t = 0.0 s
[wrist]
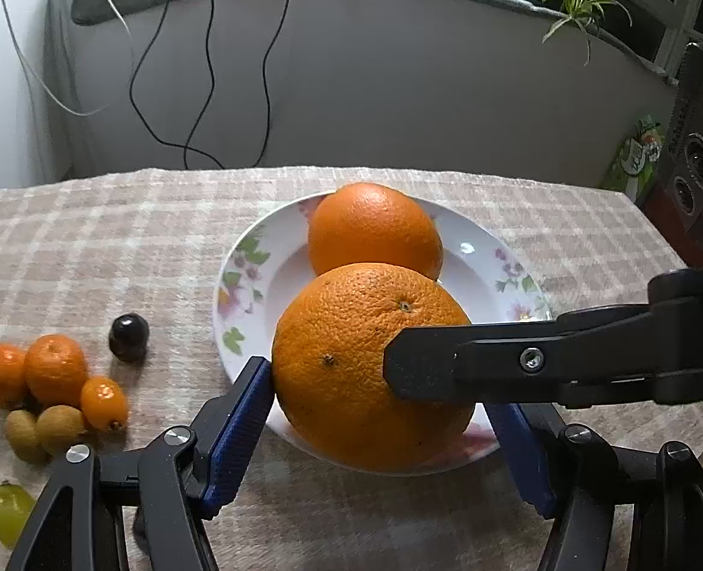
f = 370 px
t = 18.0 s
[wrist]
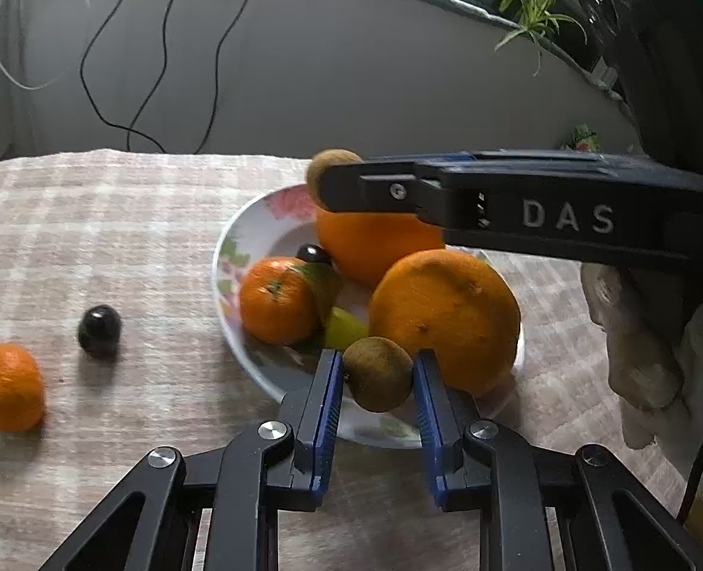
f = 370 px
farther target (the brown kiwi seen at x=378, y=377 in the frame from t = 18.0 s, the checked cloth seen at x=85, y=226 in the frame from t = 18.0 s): the checked cloth
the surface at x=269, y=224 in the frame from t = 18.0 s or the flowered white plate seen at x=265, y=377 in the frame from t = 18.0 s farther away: the surface at x=269, y=224 in the frame from t = 18.0 s
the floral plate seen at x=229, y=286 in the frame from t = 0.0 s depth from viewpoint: 17.4 cm
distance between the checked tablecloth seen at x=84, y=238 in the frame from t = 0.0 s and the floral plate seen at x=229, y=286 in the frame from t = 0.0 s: 15.6 cm
